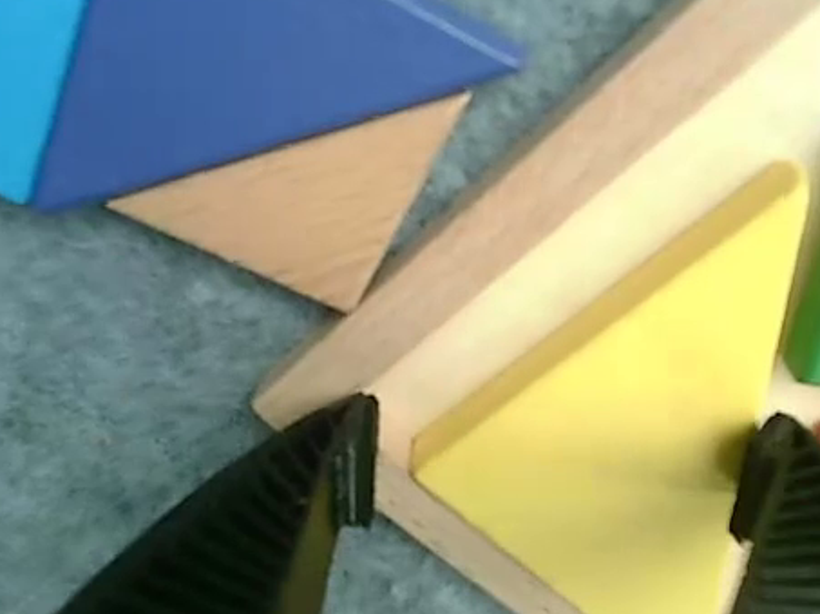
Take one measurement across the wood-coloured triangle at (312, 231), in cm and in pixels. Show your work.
Actual size ≈ 2.3 cm
Edge pixels: (287, 145), (335, 308)
Size in the image = √((335 - 287)² + (308 - 145)²) = 170 px
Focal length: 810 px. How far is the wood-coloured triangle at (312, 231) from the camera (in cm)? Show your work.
Depth = focal length × actual size / size in the image = 810 × 2.3 / 170 = 11.0 cm
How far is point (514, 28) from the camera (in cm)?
9.9
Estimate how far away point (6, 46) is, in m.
0.09
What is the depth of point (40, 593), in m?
0.15
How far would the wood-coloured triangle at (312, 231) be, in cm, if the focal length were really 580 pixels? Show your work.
Depth = focal length × actual size / size in the image = 580 × 2.3 / 170 = 7.8 cm
